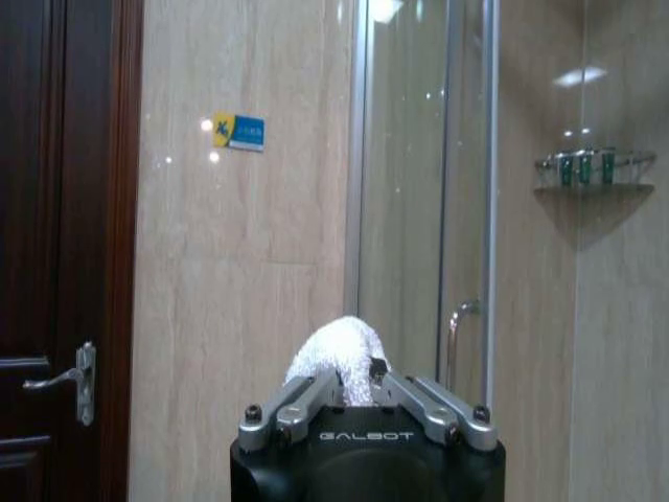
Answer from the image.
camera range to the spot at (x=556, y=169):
1.117 m.
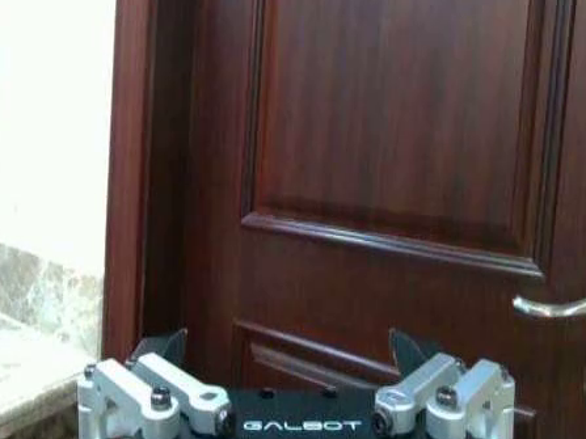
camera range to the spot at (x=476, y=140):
0.564 m.
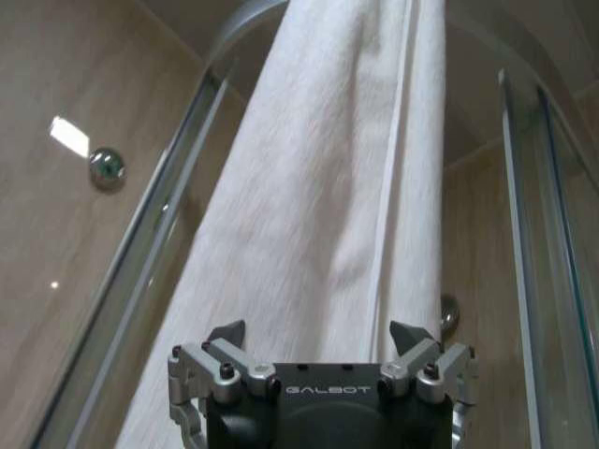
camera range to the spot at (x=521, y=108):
0.507 m.
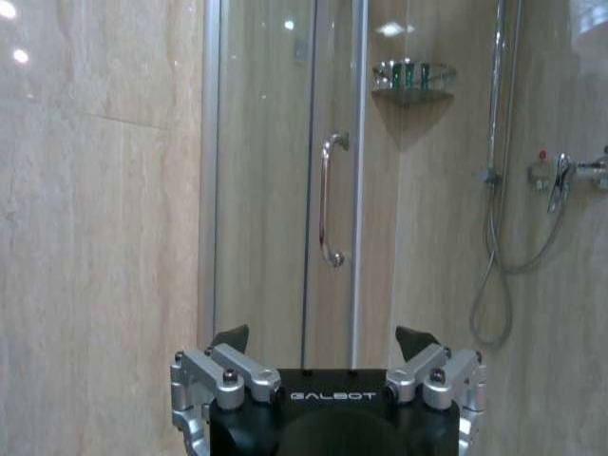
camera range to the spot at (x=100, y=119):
0.646 m.
